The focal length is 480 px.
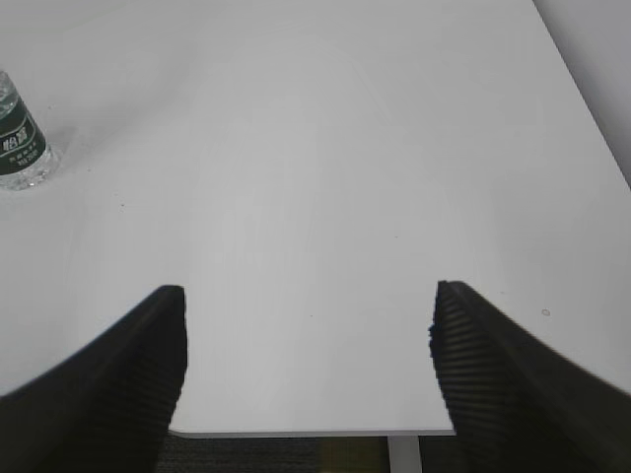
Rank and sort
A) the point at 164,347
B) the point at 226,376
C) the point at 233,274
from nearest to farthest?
the point at 164,347 → the point at 226,376 → the point at 233,274

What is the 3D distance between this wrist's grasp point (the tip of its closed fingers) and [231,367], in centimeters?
25.5

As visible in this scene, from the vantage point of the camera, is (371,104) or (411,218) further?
(371,104)

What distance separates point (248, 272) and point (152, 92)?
25.5 cm

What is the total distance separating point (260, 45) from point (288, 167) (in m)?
0.199

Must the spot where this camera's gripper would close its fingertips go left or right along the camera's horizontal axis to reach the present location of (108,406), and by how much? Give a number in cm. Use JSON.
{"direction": "left", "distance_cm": 3.2}

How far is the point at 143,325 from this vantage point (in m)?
0.095

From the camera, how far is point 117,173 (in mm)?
458

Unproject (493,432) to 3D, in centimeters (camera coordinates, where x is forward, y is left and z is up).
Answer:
(8.9, -3.2, -3.9)

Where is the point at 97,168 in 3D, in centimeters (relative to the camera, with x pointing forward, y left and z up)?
(46.1, 20.9, 4.7)

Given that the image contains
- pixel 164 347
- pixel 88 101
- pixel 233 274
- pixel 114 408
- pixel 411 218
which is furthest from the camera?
pixel 88 101

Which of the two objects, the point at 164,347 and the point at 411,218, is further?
the point at 411,218

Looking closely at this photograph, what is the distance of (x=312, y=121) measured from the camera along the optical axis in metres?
0.510

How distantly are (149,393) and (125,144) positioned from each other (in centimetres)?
43.0

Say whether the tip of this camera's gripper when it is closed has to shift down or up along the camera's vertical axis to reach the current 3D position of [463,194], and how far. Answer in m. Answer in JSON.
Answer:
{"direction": "up", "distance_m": 0.048}

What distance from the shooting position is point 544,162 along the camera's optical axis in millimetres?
486

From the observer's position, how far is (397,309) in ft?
1.263

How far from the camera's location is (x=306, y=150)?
48.5cm

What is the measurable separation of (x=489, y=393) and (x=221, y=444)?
0.792 metres

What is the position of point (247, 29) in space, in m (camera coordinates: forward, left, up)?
(0.604, 0.087, 0.236)

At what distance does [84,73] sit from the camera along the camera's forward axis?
1.782 ft

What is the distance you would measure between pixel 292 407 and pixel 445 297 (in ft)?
0.850

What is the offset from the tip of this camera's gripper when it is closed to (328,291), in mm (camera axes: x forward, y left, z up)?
(272, -10, -34)

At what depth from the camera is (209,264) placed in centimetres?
40.4

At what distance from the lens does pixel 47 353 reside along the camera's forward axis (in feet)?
1.166

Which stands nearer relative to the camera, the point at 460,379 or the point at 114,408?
the point at 114,408
